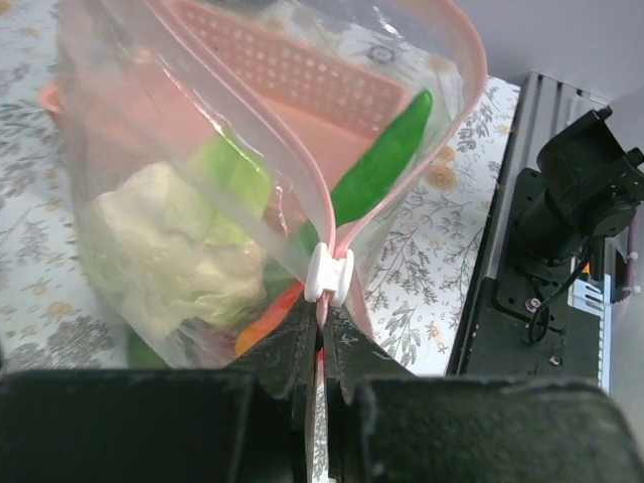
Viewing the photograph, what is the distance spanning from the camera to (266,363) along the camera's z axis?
0.08 m

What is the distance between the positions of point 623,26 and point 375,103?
14.44 inches

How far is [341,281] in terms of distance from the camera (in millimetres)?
124

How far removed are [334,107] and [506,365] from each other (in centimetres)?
32.9

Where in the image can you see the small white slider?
[328, 274]

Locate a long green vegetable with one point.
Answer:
(382, 162)

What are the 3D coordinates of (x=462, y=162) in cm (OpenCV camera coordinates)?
(16.9, -9.5, 52.0)

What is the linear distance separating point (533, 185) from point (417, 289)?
0.21 metres

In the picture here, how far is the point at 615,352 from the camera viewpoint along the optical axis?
406mm

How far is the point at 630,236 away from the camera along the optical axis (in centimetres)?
47.7

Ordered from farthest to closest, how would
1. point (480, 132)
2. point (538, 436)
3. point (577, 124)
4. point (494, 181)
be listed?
point (480, 132) → point (494, 181) → point (577, 124) → point (538, 436)

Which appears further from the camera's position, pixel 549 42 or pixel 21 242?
pixel 549 42

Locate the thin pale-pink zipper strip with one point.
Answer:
(483,71)

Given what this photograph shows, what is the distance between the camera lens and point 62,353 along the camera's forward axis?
1.126 feet

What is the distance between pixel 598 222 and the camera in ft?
1.14

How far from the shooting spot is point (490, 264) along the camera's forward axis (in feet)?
1.45

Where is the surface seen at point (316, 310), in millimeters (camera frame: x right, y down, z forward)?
(-2, 20, 124)

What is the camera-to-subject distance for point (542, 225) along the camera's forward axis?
418mm

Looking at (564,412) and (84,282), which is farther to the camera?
(84,282)

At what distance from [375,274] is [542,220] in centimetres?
17.0
